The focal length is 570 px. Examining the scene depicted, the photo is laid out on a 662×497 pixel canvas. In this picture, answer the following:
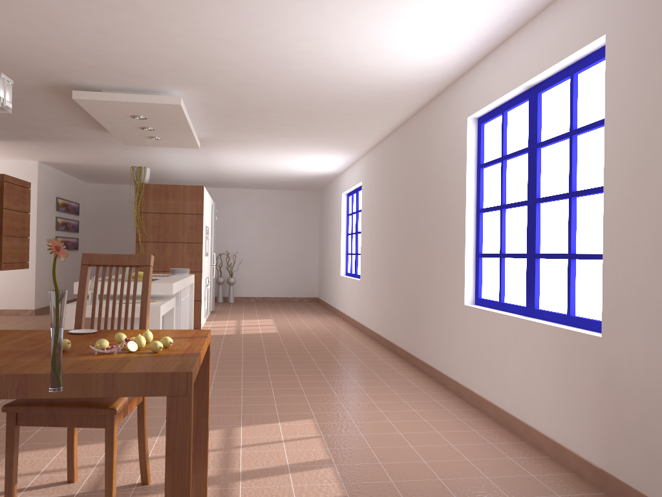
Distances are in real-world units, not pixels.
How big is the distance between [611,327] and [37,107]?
5.55 m

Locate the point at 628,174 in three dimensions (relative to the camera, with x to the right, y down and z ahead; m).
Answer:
(1.31, -0.33, 2.54)

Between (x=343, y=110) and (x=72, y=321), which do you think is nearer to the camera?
(x=72, y=321)

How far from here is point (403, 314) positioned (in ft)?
19.9

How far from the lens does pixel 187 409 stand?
63.5 inches

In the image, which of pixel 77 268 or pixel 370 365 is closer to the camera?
pixel 370 365

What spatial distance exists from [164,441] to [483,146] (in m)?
3.02

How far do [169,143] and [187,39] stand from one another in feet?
10.4

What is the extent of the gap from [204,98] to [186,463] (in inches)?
168

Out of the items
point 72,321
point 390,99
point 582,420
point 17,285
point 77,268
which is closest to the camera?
point 582,420

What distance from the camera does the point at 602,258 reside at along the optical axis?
9.34ft

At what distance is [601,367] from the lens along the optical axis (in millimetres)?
2694

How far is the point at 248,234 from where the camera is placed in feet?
41.8

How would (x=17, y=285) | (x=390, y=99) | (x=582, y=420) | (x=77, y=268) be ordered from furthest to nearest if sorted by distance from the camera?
(x=77, y=268), (x=17, y=285), (x=390, y=99), (x=582, y=420)

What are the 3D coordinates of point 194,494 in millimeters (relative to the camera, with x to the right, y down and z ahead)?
(-580, 1049, 2445)

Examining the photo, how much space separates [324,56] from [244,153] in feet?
13.9

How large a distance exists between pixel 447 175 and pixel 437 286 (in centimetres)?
97

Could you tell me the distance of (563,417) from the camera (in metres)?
3.00

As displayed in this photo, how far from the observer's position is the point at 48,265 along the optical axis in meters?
9.86

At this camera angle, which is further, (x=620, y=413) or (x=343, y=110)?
(x=343, y=110)

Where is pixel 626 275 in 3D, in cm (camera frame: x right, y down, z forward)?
(131, 12, 253)

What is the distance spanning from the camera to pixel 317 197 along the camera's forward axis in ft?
42.6

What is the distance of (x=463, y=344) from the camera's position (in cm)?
439
